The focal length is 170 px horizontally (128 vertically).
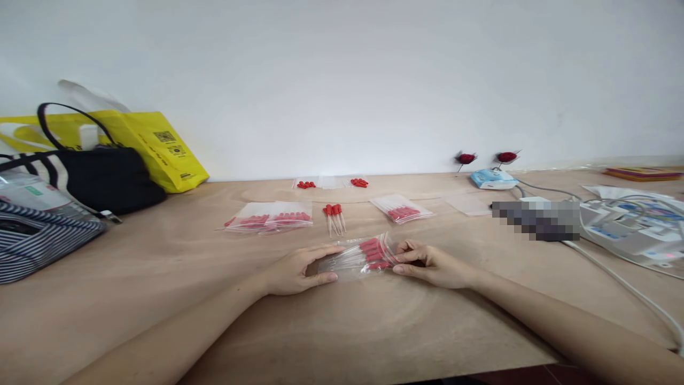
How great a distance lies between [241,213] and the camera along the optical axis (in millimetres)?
414

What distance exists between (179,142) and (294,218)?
21.24 inches

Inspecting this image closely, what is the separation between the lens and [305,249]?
0.917 ft

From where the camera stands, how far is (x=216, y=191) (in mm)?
566

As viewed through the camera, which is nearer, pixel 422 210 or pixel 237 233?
pixel 237 233

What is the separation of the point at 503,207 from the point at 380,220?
13.25 inches

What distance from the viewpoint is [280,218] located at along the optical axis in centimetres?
38.4

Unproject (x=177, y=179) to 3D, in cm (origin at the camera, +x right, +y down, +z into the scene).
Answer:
(-54.3, -5.3, 53.1)

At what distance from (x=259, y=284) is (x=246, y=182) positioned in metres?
0.521

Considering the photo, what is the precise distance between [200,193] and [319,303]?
591mm

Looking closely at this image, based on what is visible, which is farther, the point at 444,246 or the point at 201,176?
the point at 201,176

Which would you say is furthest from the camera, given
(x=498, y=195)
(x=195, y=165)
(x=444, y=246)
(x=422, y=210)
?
(x=195, y=165)

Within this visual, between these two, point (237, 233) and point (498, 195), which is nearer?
point (237, 233)

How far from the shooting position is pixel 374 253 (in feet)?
1.009

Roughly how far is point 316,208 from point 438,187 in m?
0.418

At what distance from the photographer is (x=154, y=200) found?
1.669ft

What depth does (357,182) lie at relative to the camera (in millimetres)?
594

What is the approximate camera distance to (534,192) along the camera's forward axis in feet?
1.786

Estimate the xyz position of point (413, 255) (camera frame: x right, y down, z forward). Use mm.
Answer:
(98, 129, 261)

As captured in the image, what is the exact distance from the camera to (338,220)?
39.8cm

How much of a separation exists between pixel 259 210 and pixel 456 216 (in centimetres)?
49.5

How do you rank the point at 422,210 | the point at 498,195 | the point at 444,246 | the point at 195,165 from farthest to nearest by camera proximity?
the point at 195,165 → the point at 498,195 → the point at 422,210 → the point at 444,246

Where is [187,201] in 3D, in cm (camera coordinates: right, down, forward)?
(-48.8, 3.5, 50.8)
